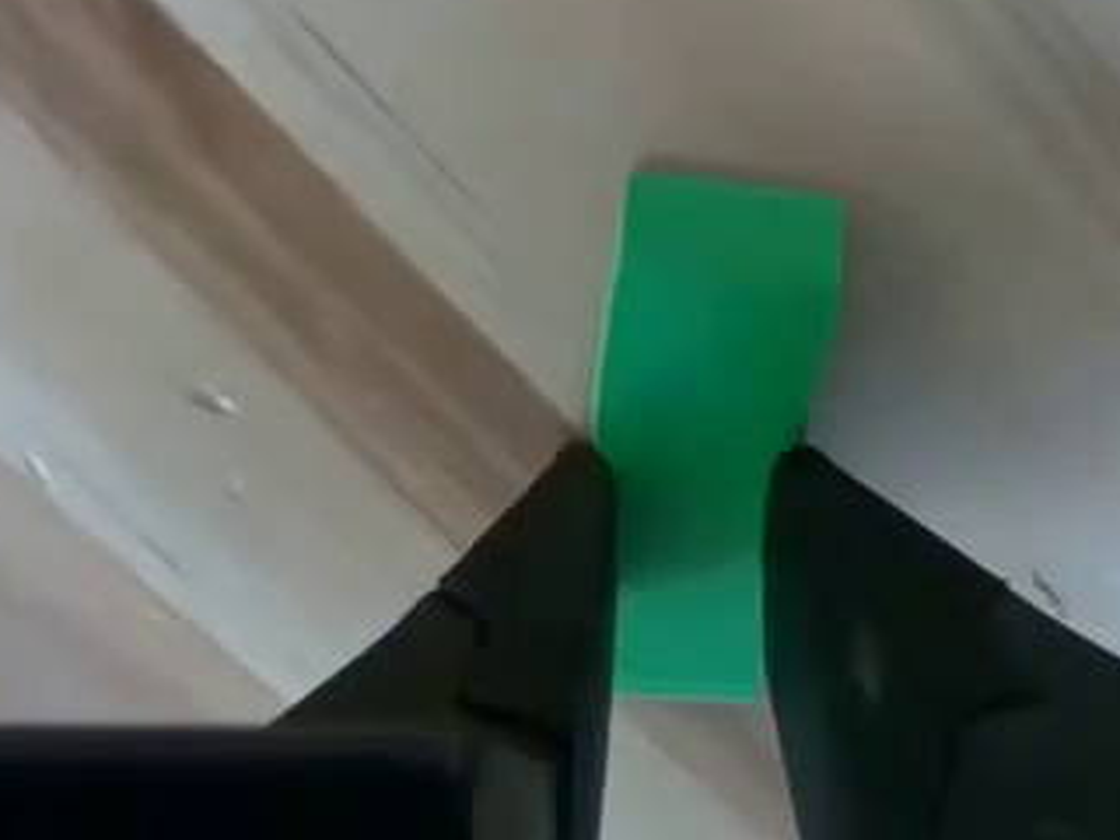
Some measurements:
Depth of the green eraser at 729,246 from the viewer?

10 centimeters

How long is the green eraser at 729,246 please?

5 centimeters

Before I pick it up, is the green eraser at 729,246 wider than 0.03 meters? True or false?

false

